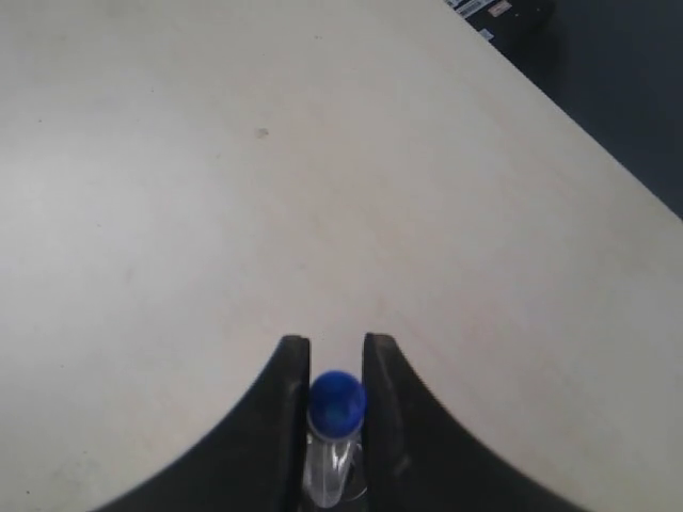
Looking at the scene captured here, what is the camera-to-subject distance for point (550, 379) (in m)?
0.297

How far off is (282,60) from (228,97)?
4.8 cm

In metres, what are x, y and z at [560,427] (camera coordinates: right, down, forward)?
(0.119, 0.105, 0.287)

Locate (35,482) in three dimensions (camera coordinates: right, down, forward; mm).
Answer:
(-142, 116, 247)

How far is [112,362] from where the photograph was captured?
0.271m

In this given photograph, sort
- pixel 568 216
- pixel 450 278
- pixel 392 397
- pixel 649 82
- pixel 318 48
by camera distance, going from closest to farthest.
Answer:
pixel 392 397 < pixel 450 278 < pixel 568 216 < pixel 318 48 < pixel 649 82

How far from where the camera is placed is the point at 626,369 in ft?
0.997

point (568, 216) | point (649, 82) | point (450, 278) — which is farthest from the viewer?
point (649, 82)

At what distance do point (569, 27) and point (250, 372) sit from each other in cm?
68.1

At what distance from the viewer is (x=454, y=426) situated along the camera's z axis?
0.269 ft

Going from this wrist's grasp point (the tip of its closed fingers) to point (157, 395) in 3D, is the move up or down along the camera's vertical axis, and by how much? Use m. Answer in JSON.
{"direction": "down", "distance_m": 0.050}

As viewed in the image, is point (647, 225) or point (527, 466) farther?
point (647, 225)

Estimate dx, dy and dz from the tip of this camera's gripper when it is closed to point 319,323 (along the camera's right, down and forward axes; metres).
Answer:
(-0.011, 0.018, 0.172)

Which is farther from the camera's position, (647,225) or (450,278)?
(647,225)

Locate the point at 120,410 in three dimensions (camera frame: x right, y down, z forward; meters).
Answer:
(-0.109, 0.087, 0.263)

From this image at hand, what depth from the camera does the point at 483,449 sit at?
7.6cm

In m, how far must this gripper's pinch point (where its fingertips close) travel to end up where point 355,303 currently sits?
0.180

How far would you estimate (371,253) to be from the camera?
0.313 meters

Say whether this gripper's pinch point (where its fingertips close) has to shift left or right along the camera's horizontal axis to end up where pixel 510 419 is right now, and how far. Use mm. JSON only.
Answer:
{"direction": "right", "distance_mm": 93}

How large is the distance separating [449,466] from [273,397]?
1.24 inches

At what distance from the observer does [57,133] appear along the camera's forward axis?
319 mm

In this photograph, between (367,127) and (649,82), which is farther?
(649,82)

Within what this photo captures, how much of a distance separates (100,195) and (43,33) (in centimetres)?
13.0

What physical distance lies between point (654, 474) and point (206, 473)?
0.302m

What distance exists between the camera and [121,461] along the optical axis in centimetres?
25.4

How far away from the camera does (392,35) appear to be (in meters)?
0.382

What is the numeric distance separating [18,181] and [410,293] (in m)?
0.234
